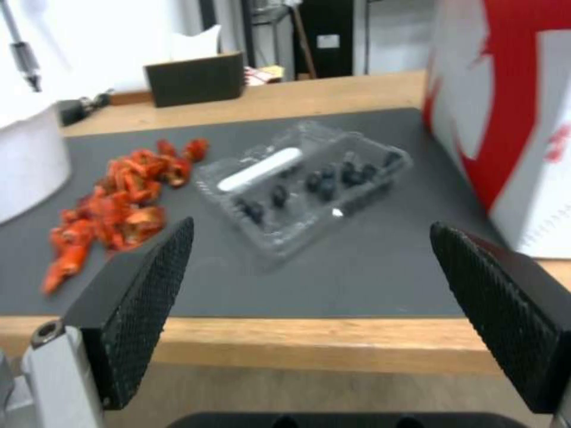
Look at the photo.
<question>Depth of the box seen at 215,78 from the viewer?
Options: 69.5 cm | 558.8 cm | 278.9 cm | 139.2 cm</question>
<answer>69.5 cm</answer>
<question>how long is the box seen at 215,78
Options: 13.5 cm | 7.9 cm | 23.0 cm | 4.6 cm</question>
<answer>23.0 cm</answer>
